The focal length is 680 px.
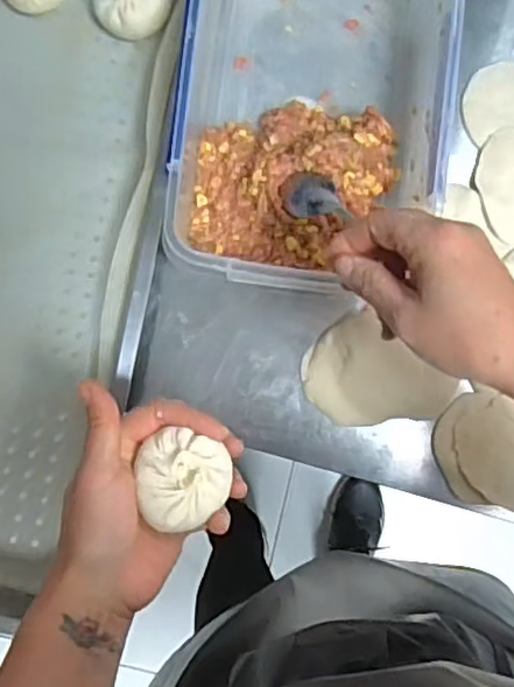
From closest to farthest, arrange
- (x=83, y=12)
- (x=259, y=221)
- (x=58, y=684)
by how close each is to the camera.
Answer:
(x=58, y=684) < (x=259, y=221) < (x=83, y=12)

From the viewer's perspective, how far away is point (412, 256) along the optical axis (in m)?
0.364

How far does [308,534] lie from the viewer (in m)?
1.349

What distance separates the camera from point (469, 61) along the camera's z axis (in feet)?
1.996

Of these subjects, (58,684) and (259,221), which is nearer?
(58,684)

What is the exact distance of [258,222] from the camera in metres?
0.543

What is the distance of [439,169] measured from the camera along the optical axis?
0.506 metres

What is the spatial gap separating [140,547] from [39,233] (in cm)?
31.0

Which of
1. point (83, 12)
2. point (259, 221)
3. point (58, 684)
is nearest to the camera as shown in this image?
point (58, 684)

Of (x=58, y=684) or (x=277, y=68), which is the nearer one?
(x=58, y=684)

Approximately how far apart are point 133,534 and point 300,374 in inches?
9.19

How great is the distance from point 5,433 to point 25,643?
0.763 ft

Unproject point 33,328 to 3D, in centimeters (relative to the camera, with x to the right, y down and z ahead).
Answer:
(-19.1, -1.3, 58.0)

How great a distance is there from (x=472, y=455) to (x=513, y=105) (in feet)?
1.033

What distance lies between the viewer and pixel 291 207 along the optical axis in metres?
0.542

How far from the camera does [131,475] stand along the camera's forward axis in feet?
1.338

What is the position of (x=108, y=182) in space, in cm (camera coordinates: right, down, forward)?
(-12.9, -14.0, 58.5)

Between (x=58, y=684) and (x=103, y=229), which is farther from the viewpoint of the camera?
(x=103, y=229)

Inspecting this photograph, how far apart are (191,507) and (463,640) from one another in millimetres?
232

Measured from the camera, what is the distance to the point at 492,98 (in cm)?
60.7

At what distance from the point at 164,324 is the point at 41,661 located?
0.944 feet

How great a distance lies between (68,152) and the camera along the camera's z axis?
1.962 ft

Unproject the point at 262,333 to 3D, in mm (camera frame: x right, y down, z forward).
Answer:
(5, -9, 584)
